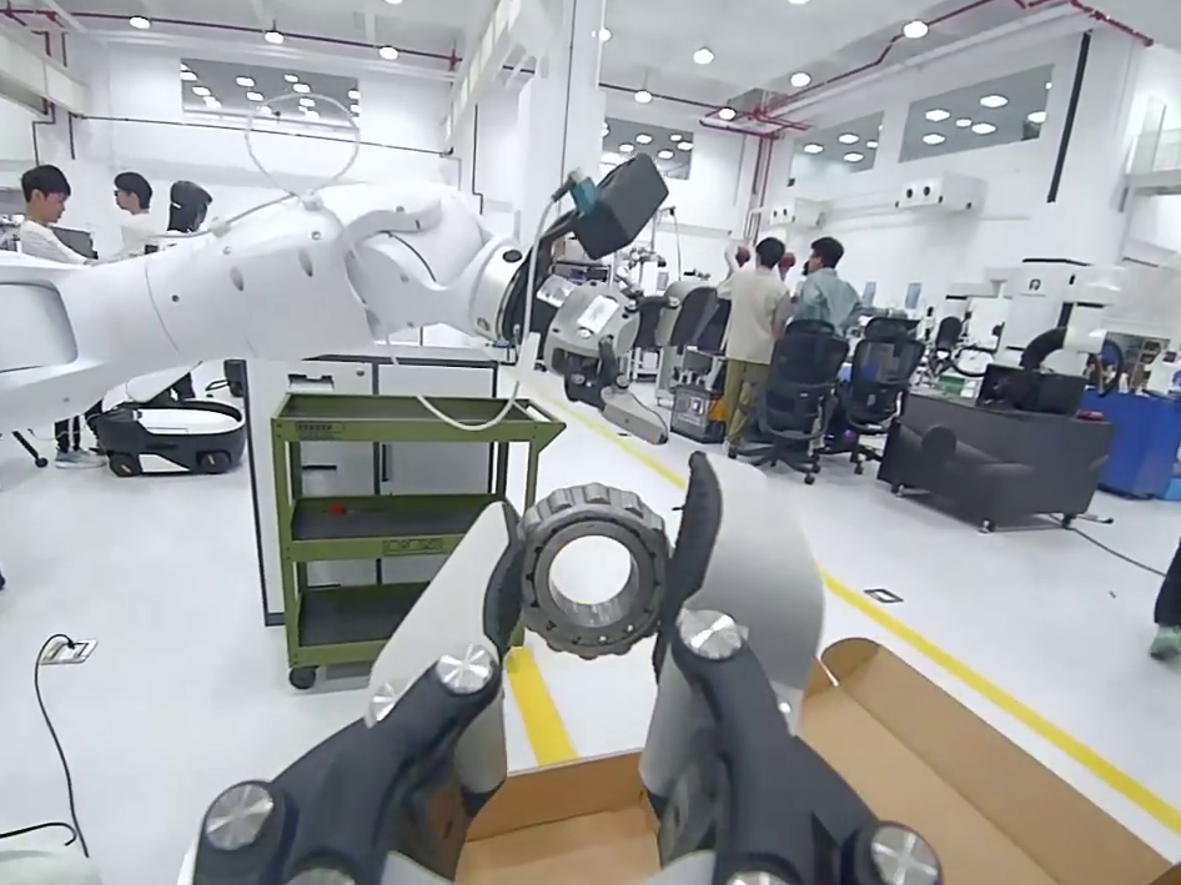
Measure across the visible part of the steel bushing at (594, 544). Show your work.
Physical size ≈ 3.6 cm
Endpoints: (594, 484), (596, 657)
Size in the image = √((596 - 594)² + (657 - 484)²) = 173 px
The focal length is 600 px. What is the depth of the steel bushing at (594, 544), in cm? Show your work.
Depth = focal length × physical size / size in the image = 600 × 3.6 / 173 = 12.5 cm
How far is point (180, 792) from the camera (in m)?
1.280
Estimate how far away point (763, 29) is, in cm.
496.3
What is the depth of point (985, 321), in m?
3.461
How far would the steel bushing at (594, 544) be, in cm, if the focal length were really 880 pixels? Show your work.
Depth = focal length × physical size / size in the image = 880 × 3.6 / 173 = 18.3 cm
